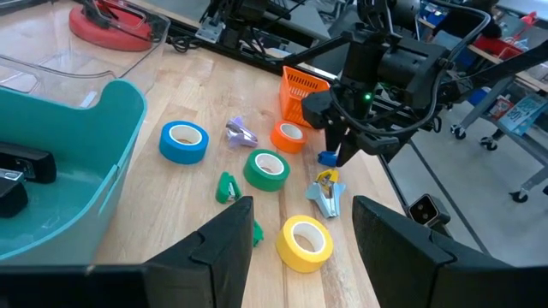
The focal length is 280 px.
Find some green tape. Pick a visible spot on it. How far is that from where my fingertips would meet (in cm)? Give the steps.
Where the fingertips would meet: pixel (301, 205), depth: about 11.0 cm
Green tape: pixel (267, 169), depth: about 38.6 cm
Forward = object depth - fingertip depth = 38.6 - 11.0 = 27.6 cm
Right of the fingertips: about -2.2 cm
Down from the fingertips: about -0.1 cm
Total distance = sqrt(forward^2 + right^2 + down^2) = sqrt(27.6^2 + (-2.2)^2 + (-0.1)^2) = 27.7 cm
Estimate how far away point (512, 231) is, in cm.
238.9
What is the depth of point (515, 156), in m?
4.09
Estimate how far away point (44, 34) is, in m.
0.46
